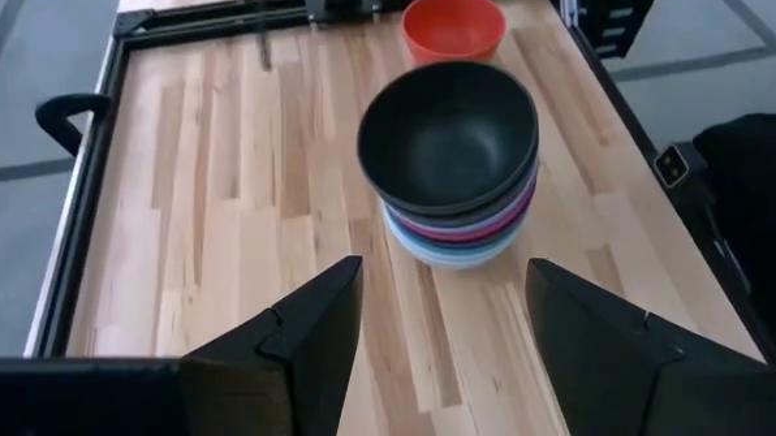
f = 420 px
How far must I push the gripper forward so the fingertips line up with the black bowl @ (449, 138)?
0.300 m
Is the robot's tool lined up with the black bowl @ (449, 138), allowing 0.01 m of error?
no
